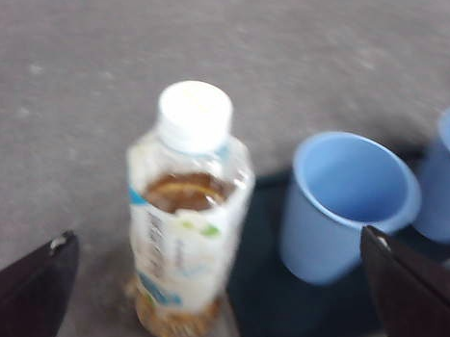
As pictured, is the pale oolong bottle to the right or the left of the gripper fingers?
Left.

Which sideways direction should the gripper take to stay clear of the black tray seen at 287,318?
Left.

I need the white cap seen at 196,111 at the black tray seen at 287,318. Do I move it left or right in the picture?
Right.

